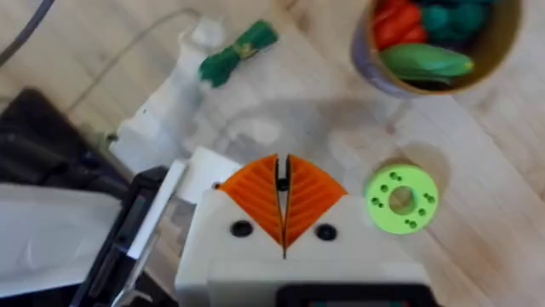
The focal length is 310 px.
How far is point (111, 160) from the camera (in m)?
0.40
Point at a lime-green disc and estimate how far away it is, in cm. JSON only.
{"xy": [400, 198], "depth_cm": 40.6}
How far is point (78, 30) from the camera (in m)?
0.38
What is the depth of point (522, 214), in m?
0.41
